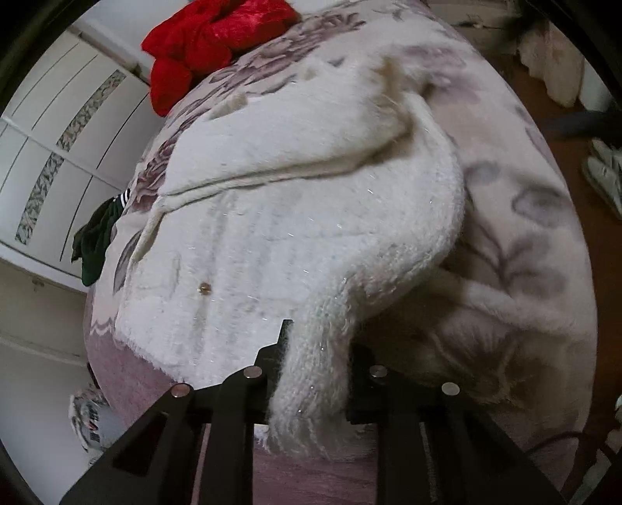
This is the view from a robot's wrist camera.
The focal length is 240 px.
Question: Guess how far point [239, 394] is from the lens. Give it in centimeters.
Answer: 7.1 cm.

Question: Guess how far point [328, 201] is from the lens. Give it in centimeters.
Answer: 22.2 cm.

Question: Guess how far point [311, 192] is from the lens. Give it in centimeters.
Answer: 23.4 cm.

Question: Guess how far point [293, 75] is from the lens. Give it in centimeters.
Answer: 38.1 cm.

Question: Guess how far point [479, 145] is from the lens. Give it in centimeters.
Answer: 18.4 cm.

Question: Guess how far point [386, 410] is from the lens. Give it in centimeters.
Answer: 6.2 cm.

